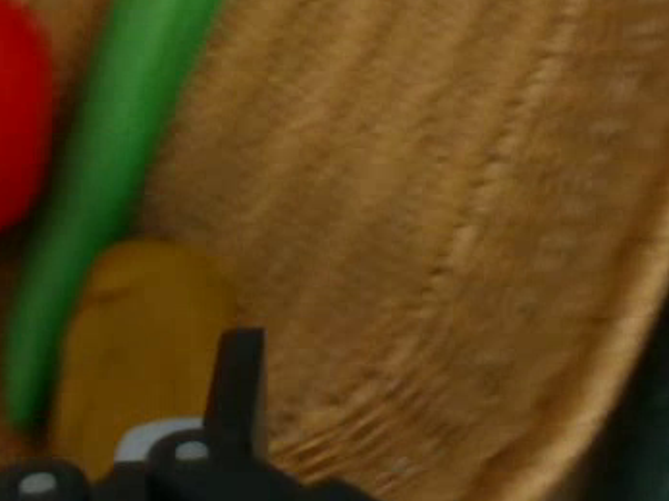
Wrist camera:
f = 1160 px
In camera coordinates, the surface at (220, 326) has a depth of 321 millimeters.
Measured from the camera, the surface at (612, 451) is 358 millimeters away.
From the camera's viewpoint, the farther of the surface at (170, 376) and the surface at (502, 114) is the surface at (502, 114).
